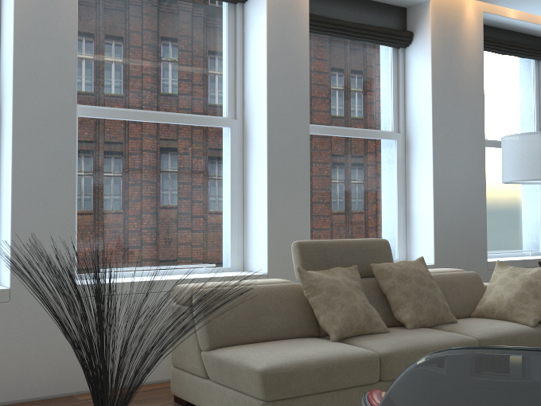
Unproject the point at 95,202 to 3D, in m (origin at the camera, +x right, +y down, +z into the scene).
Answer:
(-1.20, 0.00, 4.80)

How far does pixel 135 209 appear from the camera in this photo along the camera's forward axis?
4.96 m

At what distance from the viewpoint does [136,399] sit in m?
4.27

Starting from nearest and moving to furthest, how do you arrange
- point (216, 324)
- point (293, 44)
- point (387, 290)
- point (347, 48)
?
1. point (216, 324)
2. point (387, 290)
3. point (293, 44)
4. point (347, 48)

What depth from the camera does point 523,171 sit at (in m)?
5.42

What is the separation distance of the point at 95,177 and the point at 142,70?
869 millimetres

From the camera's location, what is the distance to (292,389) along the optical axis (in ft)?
11.4

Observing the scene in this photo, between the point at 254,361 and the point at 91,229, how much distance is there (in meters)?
1.80

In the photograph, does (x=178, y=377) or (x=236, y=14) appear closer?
(x=178, y=377)

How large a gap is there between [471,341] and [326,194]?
205cm

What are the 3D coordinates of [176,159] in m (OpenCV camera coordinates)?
(-0.69, -0.32, 5.15)

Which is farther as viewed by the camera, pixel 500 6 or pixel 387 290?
pixel 500 6

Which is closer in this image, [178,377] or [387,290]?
[178,377]

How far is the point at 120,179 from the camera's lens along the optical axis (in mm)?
4902

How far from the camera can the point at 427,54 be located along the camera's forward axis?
246 inches

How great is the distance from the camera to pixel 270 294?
4177mm

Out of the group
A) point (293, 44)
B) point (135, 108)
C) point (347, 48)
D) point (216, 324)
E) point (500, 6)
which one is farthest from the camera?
point (500, 6)

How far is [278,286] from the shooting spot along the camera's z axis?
14.0ft

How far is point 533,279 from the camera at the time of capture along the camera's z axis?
484 cm

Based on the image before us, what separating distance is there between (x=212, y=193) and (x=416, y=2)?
2.63 meters

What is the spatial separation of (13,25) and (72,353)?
2035 mm

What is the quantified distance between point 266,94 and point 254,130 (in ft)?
1.01

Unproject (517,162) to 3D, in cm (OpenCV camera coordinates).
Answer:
(189, -31, 546)
